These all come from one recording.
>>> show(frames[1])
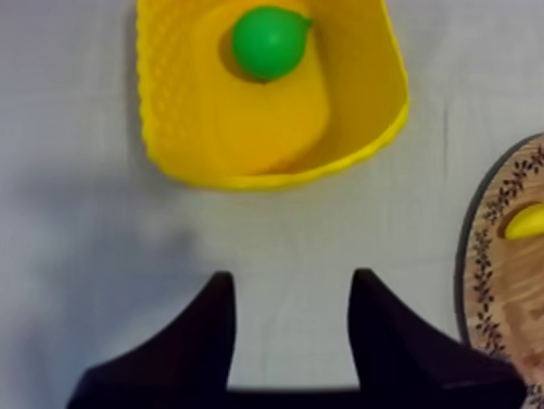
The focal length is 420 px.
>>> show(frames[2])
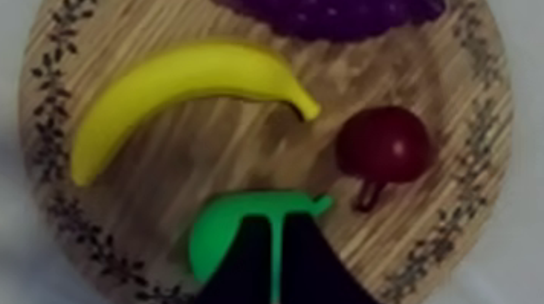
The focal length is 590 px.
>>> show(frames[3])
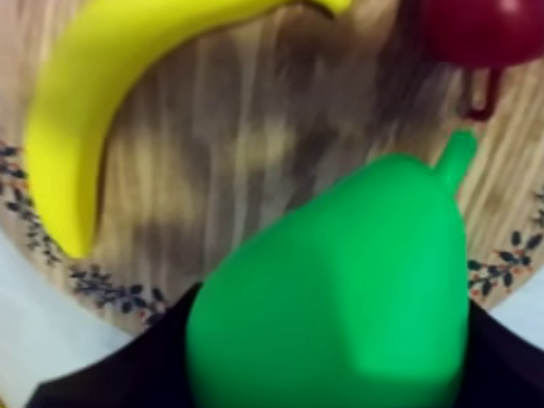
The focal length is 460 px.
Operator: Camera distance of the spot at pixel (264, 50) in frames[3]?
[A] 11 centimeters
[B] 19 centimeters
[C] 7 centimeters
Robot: B
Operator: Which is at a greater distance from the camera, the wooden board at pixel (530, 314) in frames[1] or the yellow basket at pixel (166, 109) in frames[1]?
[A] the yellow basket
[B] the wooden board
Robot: B
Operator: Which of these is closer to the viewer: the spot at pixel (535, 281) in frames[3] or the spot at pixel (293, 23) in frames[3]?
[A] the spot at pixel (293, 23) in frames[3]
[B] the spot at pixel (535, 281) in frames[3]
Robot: A
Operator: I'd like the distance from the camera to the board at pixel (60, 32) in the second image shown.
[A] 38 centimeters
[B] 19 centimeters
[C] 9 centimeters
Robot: A
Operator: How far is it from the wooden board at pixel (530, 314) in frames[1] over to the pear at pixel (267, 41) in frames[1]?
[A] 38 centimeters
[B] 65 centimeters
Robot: A
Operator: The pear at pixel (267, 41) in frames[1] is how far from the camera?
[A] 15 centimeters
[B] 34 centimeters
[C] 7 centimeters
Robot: B
